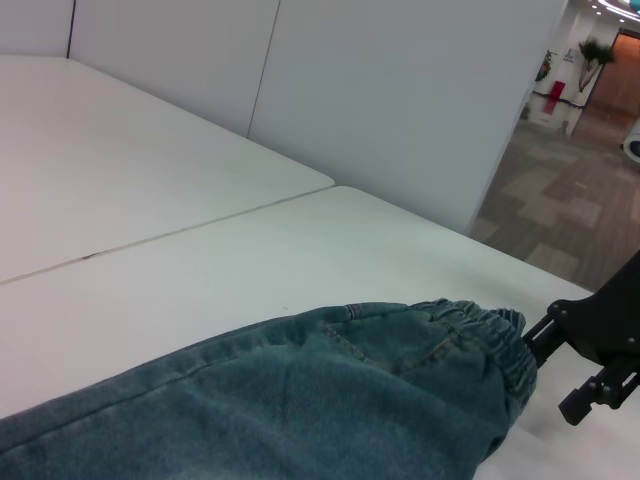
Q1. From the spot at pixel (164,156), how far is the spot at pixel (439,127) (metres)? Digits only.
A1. 0.372

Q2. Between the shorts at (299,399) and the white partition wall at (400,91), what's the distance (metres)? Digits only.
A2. 0.573

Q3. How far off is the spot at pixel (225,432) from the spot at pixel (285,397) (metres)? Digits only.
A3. 0.053

